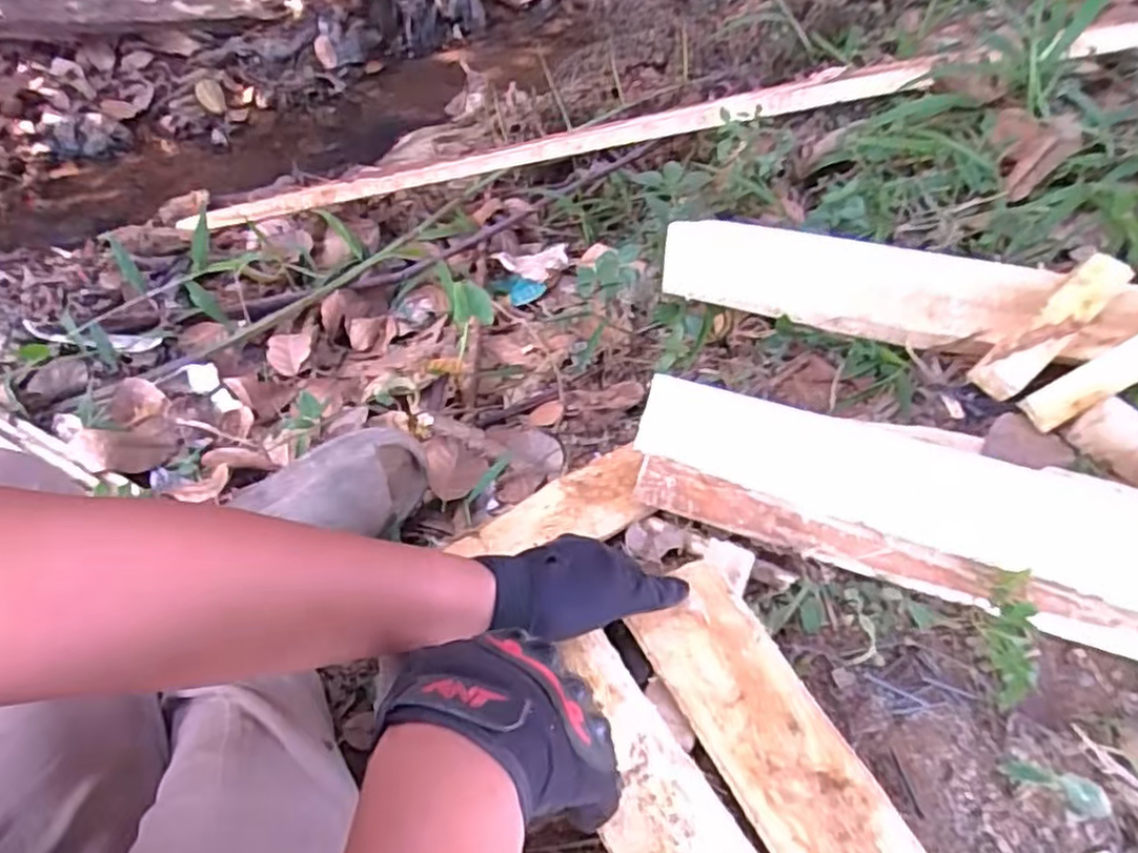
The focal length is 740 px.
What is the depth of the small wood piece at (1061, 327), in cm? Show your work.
Edge pixels: (983, 393), (1120, 260)
Physical size ≈ 18.6 cm
Size in the image = sqrt((1120 - 983)^2 + (393 - 260)^2) = 191 px
Depth = focal length * physical size / size in the image = 740 * 18.6 / 191 = 72.1 cm
